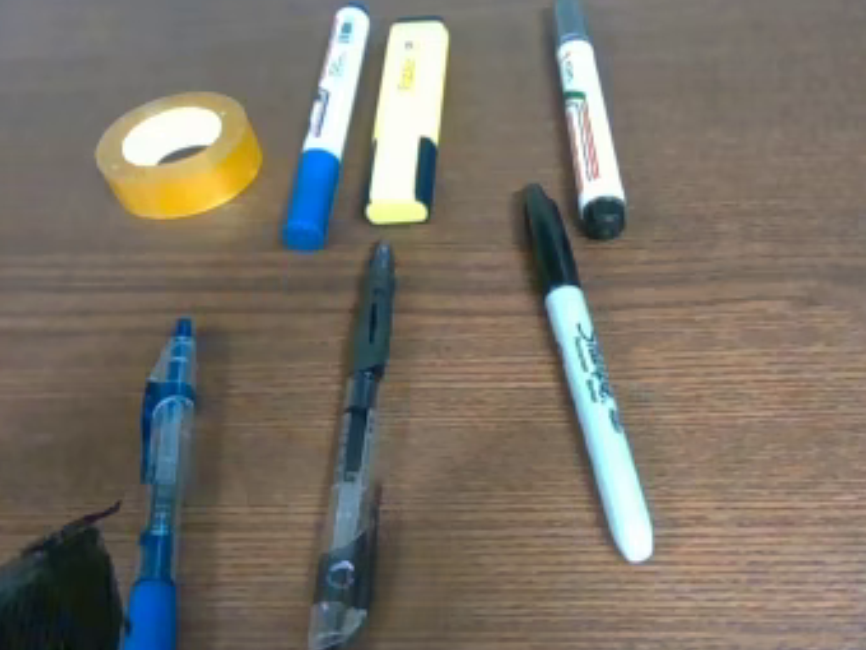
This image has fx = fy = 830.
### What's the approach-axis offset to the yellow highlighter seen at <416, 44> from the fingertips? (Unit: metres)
0.284

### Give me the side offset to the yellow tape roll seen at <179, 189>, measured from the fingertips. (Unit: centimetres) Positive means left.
+12.9

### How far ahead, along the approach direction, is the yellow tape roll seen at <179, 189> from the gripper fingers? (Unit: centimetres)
21.5

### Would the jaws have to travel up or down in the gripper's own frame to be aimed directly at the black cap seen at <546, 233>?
down

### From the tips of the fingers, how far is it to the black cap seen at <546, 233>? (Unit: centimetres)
19.2

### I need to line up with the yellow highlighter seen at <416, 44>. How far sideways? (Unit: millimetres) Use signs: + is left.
+48

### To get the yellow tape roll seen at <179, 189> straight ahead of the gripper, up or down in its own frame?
down

